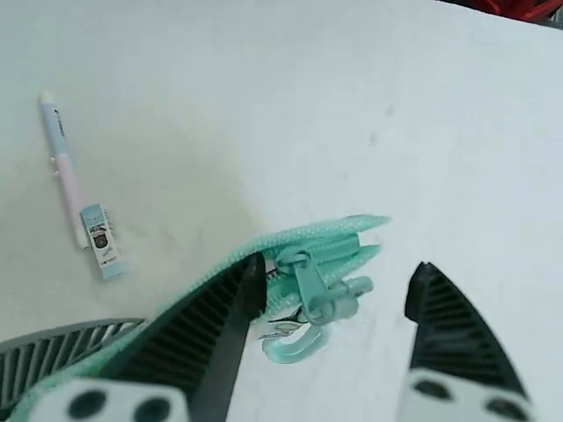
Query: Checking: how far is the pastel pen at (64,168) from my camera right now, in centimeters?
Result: 31.4 cm.
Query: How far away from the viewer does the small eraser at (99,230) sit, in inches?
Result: 12.1 in.
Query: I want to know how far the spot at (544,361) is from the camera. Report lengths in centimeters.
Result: 31.3 cm.
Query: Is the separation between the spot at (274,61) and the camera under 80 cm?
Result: Yes.
